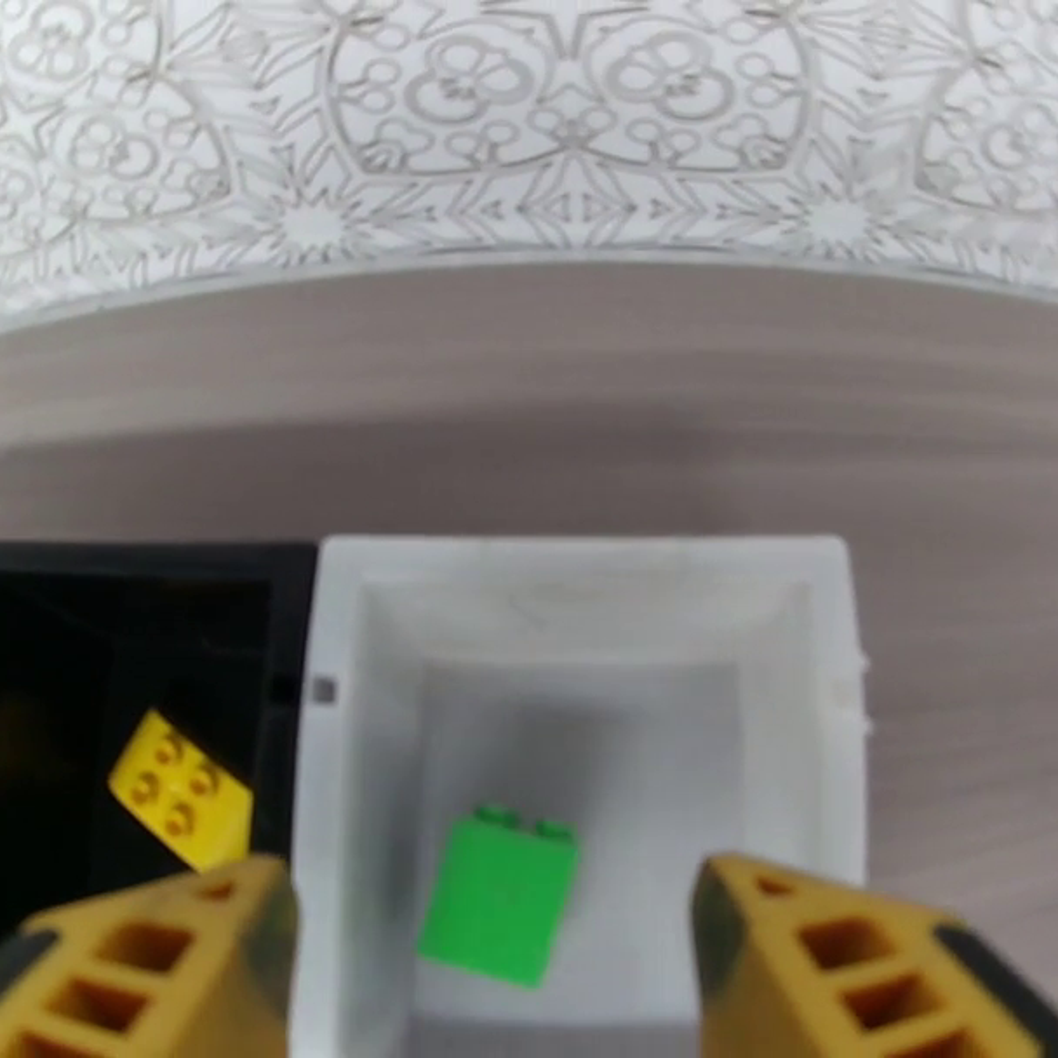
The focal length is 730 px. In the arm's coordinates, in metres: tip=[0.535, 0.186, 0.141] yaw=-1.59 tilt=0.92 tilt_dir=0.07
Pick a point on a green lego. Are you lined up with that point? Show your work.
Green lego: at (498, 907)
Spot straight below the gripper: (553, 876)
Error right in the picture ≈ -0.013 m
Error up in the picture ≈ -0.008 m
Picture right, in the arm's axes = (cos(yaw), sin(yaw)) = (cos(-1.59), sin(-1.59)) = (-0.019, -1.000)
Picture up, in the arm's axes = (-sin(yaw), cos(yaw)) = (1.000, -0.019)
Move = error right · picture right + error up · picture up = -0.013 · (-0.019, -1.000) + (-0.008) · (1.000, -0.019) = (-0.008, 0.013) m
Target = tip + move = (0.535, 0.186) + (-0.008, 0.013) = (0.527, 0.199) m
Length of the move = √((-0.008)² + 0.013²) = 0.015 m
Lined up (within 0.02 m)? 0.015 < 0.02, so yes
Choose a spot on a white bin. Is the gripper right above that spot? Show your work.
White bin: at (578, 698)
Spot straight below the gripper: (553, 876)
Error right in the picture ≈ 0.007 m
Error up in the picture ≈ 0.053 m
Picture right, in the arm's axes = (cos(yaw), sin(yaw)) = (cos(-1.59), sin(-1.59)) = (-0.019, -1.000)
Picture up, in the arm's axes = (-sin(yaw), cos(yaw)) = (1.000, -0.019)
Move = error right · picture right + error up · picture up = 0.007 · (-0.019, -1.000) + 0.053 · (1.000, -0.019) = (0.053, -0.008) m
Target = tip + move = (0.535, 0.186) + (0.053, -0.008) = (0.588, 0.178) m
Length of the move = √(0.053² + (-0.008)²) = 0.054 m
Lined up (within 0.02 m)? 0.054 ≥ 0.02, so no
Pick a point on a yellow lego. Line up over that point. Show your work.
Yellow lego: at (181, 789)
Spot straight below the gripper: (553, 876)
Error right in the picture ≈ -0.114 m
Error up in the picture ≈ 0.021 m
Picture right, in the arm's axes = (cos(yaw), sin(yaw)) = (cos(-1.59), sin(-1.59)) = (-0.019, -1.000)
Picture up, in the arm's axes = (-sin(yaw), cos(yaw)) = (1.000, -0.019)
Move = error right · picture right + error up · picture up = -0.114 · (-0.019, -1.000) + 0.021 · (1.000, -0.019) = (0.023, 0.114) m
Target = tip + move = (0.535, 0.186) + (0.023, 0.114) = (0.558, 0.300) m
Length of the move = √(0.023² + 0.114²) = 0.116 m
Lined up already (within 0.02 m)? 0.116 ≥ 0.02, so no
